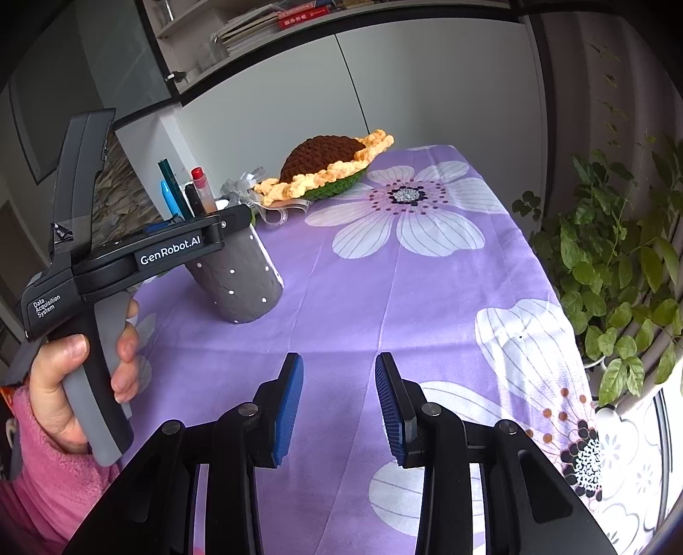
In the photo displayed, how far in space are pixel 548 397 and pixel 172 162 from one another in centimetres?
95.9

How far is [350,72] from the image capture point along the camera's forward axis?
0.488m

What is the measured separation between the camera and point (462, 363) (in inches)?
5.72

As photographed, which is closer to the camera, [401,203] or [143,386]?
[143,386]

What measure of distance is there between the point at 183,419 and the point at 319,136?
1.228 ft

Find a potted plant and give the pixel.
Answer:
[619,256]

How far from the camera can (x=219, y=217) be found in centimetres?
15.1

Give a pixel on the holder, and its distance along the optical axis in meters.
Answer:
[239, 281], 0.205 meters

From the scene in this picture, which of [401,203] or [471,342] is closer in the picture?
[471,342]

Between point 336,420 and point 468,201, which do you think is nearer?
point 336,420

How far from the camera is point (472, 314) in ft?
0.549

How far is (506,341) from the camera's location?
0.143m

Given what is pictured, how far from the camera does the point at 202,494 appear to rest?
12.3 cm

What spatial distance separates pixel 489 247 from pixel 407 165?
244 millimetres

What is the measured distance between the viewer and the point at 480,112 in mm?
504

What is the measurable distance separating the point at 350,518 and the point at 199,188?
0.721 ft

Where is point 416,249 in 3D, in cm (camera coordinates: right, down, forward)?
(7.1, -3.8, 23.4)

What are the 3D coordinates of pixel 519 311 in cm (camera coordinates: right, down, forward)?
(12.7, 1.4, 15.3)

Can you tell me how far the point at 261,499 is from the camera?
11.8 cm
